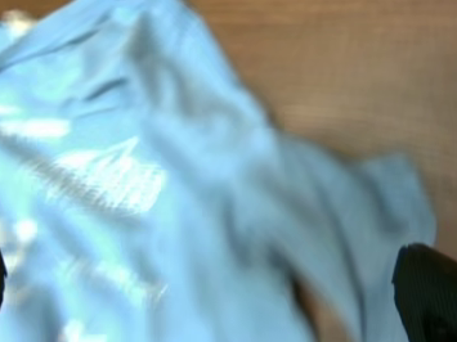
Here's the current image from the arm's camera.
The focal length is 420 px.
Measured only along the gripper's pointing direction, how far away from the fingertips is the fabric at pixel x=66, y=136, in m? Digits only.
0.222
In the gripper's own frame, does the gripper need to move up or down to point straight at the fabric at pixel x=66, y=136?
down
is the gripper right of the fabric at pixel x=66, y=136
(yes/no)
yes
